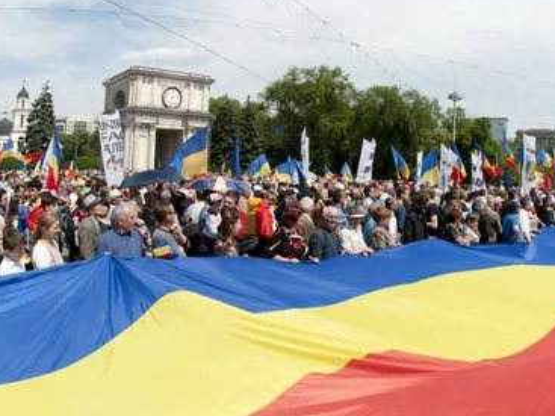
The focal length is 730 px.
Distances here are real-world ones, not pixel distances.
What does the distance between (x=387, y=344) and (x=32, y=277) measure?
9.14 feet

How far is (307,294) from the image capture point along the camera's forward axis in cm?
642

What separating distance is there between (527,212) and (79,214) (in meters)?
7.88

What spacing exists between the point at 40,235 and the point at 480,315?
14.2 feet

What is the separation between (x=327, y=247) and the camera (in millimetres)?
8200

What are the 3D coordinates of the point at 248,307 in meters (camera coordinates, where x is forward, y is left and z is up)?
(5.69, 0.22, -0.78)

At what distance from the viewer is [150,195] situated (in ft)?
43.7

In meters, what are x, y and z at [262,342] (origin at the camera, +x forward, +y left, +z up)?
(4.99, 0.10, -0.92)

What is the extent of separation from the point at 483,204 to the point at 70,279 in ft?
28.1

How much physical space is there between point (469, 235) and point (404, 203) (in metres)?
2.59

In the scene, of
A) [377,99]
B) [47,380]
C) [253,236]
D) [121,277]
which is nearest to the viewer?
[47,380]

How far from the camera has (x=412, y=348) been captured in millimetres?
5109

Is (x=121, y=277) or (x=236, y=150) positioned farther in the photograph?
(x=236, y=150)

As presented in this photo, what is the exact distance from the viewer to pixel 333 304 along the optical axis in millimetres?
6193

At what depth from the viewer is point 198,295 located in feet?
18.4

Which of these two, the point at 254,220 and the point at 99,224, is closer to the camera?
the point at 99,224

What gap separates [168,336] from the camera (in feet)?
16.6

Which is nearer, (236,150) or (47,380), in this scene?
(47,380)

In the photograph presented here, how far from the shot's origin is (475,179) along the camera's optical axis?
26.0 meters

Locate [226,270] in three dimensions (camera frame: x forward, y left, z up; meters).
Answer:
(6.50, 0.45, -0.55)

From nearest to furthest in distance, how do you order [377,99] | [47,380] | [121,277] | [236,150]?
[47,380] < [121,277] < [236,150] < [377,99]

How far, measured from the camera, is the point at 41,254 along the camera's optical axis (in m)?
7.09

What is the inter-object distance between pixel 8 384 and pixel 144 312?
1059 millimetres
